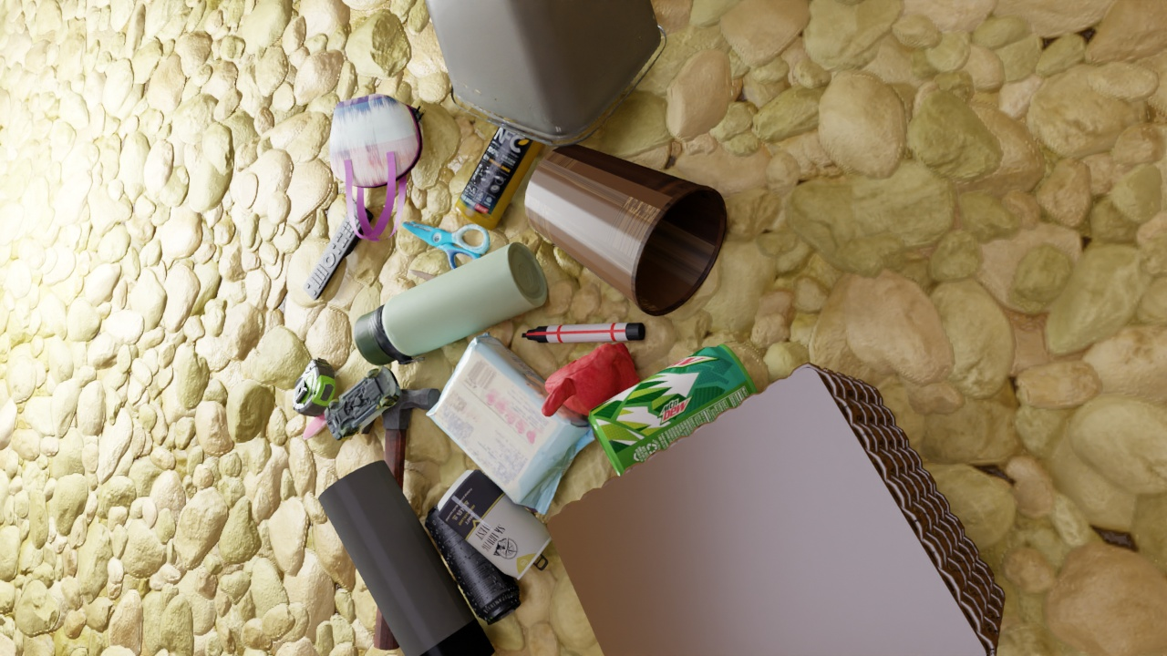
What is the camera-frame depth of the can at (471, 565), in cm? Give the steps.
Edges: (425, 520), (519, 605)
Physical size parallel to the image plane ≈ 13.8 cm
Apparent size = √((519 − 425)² + (605 − 520)²) = 127 px
Focal length ≈ 840 px
Distance from the camera = focal length × physical size / apparent size = 840 × 13.8 / 127 = 91.3 cm
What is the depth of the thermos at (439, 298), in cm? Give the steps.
Edges: (356, 347), (541, 268)
Physical size parallel to the image plane ≈ 22.9 cm
Apparent size = √((541 − 356)² + (347 − 268)²) = 201 px
Distance from the camera = focal length × physical size / apparent size = 840 × 22.9 / 201 = 95.7 cm
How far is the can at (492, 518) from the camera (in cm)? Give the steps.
Edges: (451, 486), (538, 561)
Physical size parallel to the image plane ≈ 12.1 cm
Apparent size = √((538 − 451)² + (561 − 486)²) = 115 px
Distance from the camera = focal length × physical size / apparent size = 840 × 12.1 / 115 = 88.4 cm
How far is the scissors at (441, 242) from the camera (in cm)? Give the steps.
Edges: (402, 226), (487, 230)
Physical size parallel to the image plane ≈ 10.2 cm
Apparent size = √((487 − 402)² + (230 − 226)²) = 85 px
Distance from the camera = focal length × physical size / apparent size = 840 × 10.2 / 85 = 100.8 cm
